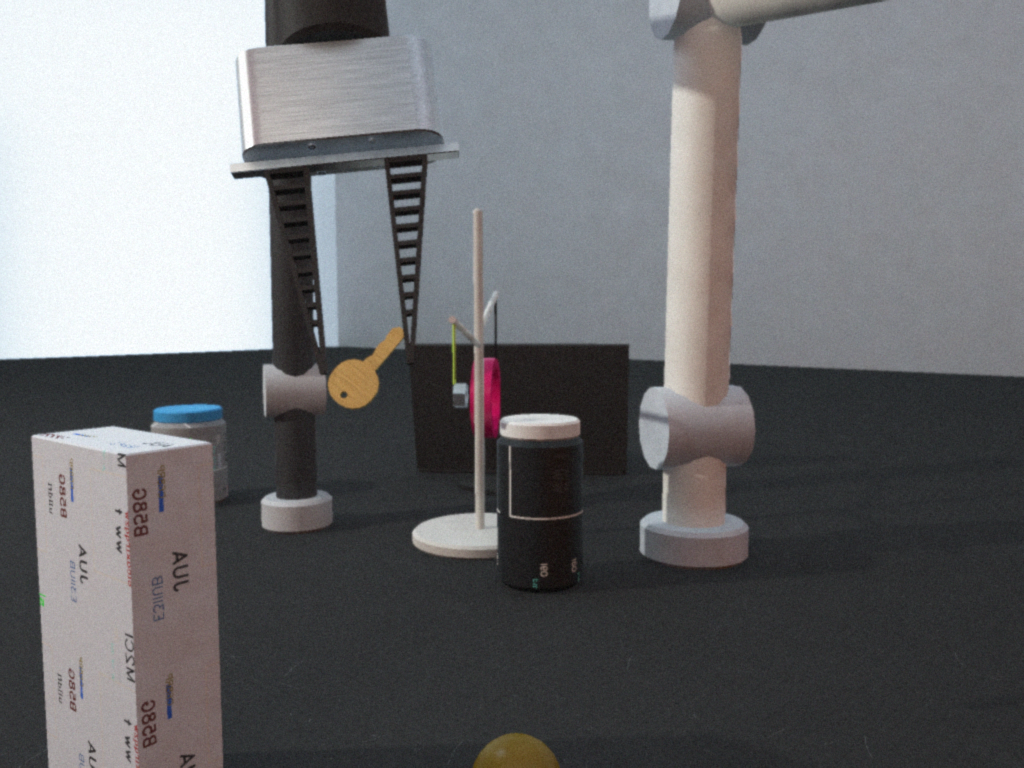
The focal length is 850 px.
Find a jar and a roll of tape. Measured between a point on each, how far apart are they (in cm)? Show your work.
Jar: pixel (540, 502), depth ~ 71.0 cm
Roll of tape: pixel (496, 398), depth ~ 106.1 cm
Difference across the image ~ 9.2 cm
Depth difference = 106.1 - 71.0 = 35.1 cm
Straight-line distance = sqrt(difference across the image**2 + depth difference**2) = sqrt(9.2**2 + 35.1**2) = 36.3 cm
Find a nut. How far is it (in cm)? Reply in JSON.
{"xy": [460, 395], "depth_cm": 71.0}
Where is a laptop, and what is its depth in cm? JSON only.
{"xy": [525, 389], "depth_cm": 120.6}
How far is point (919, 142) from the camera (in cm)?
324.2
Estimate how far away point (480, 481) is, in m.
0.88
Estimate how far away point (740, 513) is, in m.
1.00
